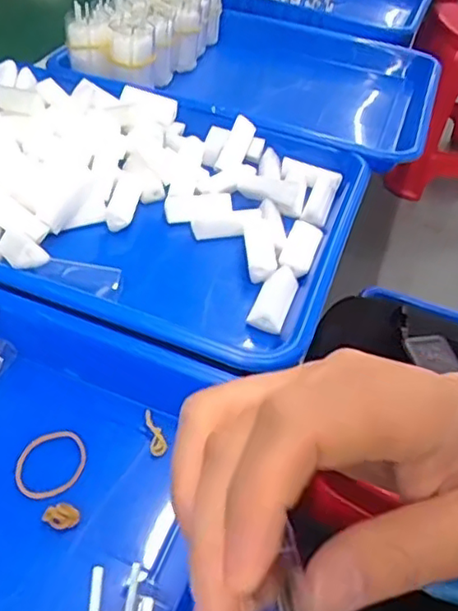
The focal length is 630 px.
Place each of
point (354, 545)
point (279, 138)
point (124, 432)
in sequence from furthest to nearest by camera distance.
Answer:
point (279, 138) → point (124, 432) → point (354, 545)

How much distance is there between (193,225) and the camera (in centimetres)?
42.4

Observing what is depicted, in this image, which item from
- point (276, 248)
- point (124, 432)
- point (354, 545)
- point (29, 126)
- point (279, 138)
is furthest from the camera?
point (279, 138)

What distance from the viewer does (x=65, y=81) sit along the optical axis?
1.765 ft

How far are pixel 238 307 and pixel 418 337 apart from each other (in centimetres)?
38.0

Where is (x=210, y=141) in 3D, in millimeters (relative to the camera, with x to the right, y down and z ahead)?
(-14, -129, 489)

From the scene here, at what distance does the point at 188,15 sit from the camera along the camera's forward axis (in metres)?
0.591

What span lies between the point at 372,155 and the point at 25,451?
0.338 m

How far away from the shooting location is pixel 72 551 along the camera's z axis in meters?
0.263

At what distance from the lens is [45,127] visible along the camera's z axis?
454 mm

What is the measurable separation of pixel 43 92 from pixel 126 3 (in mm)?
154

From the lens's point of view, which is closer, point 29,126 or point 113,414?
point 113,414

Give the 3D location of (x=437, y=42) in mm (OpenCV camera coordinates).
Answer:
(605, -766, 1809)

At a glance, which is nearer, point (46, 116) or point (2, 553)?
point (2, 553)

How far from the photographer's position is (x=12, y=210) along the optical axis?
40.2cm

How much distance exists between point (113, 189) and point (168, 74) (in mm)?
199

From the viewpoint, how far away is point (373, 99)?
0.608m

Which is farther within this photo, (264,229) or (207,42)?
(207,42)

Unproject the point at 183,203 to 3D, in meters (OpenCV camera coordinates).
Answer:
(-0.032, -0.071, 0.435)

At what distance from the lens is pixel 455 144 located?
8.014 feet

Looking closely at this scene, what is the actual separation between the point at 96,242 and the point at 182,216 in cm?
6.1

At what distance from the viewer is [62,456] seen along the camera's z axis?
294 mm

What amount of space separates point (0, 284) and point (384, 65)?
1.655 feet
